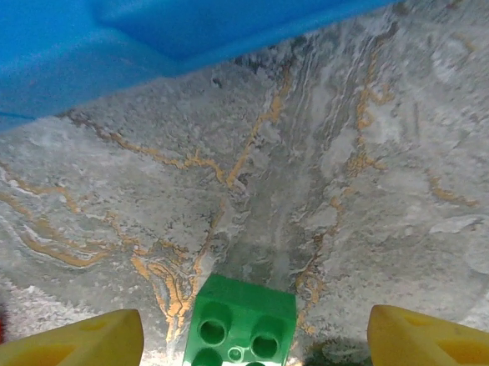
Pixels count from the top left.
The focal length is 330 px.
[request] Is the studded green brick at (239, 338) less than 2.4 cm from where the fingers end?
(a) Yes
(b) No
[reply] a
